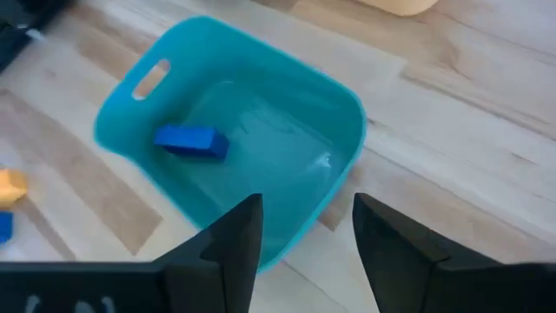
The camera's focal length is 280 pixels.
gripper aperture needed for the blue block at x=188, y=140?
30mm

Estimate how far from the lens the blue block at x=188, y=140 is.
267mm

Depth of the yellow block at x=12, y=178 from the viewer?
345mm

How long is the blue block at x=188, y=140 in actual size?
74mm

